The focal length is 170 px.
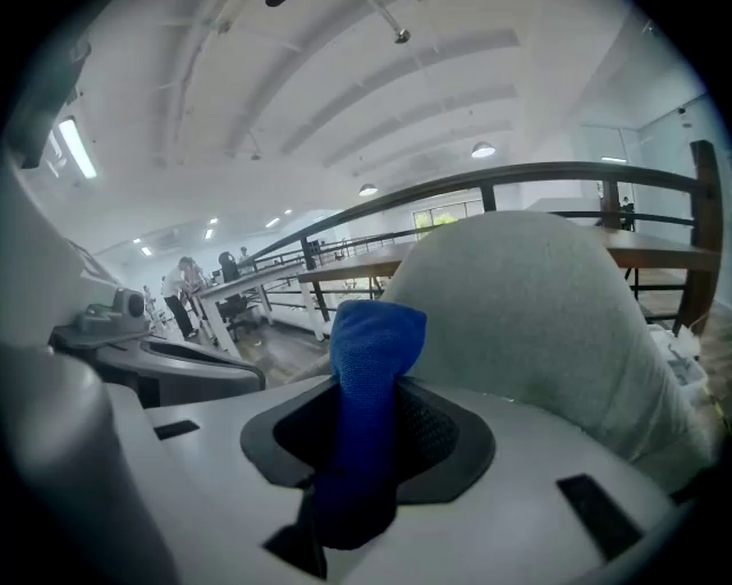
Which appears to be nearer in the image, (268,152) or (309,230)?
(309,230)

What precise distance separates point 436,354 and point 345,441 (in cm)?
19.7

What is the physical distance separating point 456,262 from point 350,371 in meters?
0.189

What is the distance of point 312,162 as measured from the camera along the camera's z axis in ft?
13.625

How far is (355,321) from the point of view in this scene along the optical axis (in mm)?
124

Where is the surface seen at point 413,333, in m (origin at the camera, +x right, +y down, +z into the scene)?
(0.032, 0.029, 0.123)

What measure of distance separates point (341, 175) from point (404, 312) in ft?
20.629

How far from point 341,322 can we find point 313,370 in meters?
0.147

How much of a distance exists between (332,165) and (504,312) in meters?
5.817

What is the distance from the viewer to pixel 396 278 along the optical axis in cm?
25.2

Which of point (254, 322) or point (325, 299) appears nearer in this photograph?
point (325, 299)

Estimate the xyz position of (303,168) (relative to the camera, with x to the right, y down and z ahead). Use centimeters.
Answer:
(-190.2, -362.9, 422.3)

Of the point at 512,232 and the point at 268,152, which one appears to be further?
the point at 268,152

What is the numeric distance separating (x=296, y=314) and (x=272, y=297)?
2.429ft

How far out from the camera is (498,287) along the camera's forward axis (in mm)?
184

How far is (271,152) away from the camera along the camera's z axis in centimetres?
302.1

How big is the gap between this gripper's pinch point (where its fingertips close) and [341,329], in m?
0.034

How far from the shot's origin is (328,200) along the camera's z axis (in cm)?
508.0

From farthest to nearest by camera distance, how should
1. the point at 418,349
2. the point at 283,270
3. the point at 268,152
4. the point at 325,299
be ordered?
the point at 268,152
the point at 325,299
the point at 283,270
the point at 418,349

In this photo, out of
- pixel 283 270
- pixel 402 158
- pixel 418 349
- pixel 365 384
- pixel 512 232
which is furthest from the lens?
pixel 402 158

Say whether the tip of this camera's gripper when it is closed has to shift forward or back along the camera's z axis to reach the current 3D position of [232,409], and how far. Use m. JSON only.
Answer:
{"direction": "back", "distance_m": 0.057}

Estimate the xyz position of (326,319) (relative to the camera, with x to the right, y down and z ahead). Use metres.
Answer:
(-0.433, 0.265, 1.720)

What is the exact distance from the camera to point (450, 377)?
0.243m

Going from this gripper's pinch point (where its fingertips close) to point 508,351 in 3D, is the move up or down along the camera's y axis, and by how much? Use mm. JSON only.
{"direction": "down", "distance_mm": 24}

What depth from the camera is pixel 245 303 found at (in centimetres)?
211.9

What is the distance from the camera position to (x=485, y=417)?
0.051 metres

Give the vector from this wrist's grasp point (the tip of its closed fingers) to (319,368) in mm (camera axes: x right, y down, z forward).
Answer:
(-63, 54, 123)
